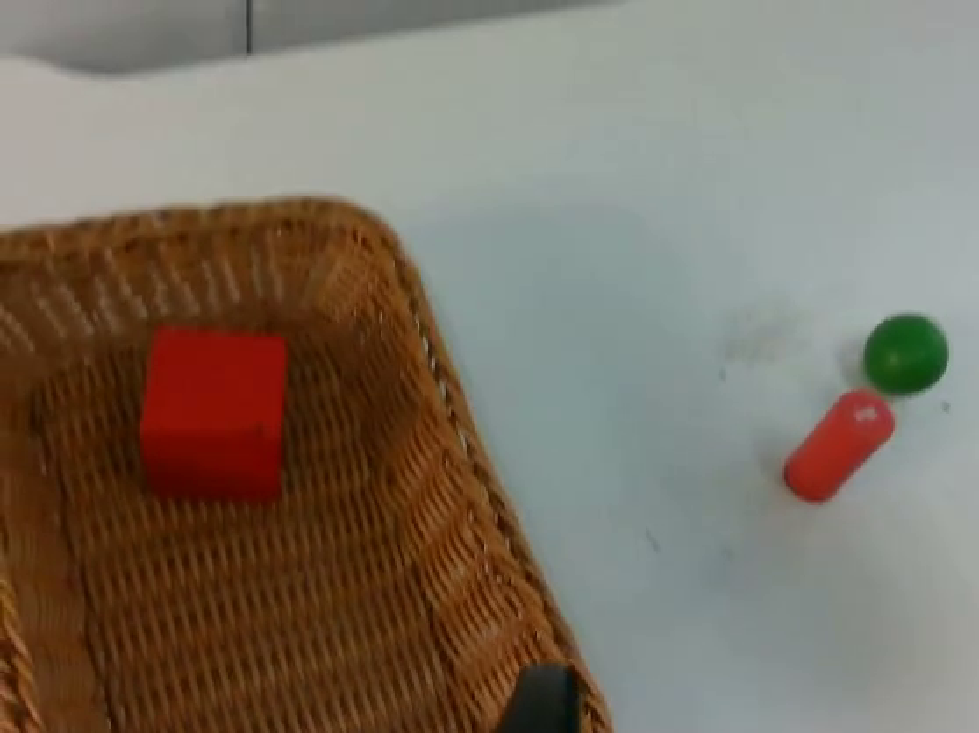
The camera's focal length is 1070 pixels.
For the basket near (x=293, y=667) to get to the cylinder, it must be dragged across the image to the right.
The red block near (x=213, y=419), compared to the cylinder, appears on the left side in the image.
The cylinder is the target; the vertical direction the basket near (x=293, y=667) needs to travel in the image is up.
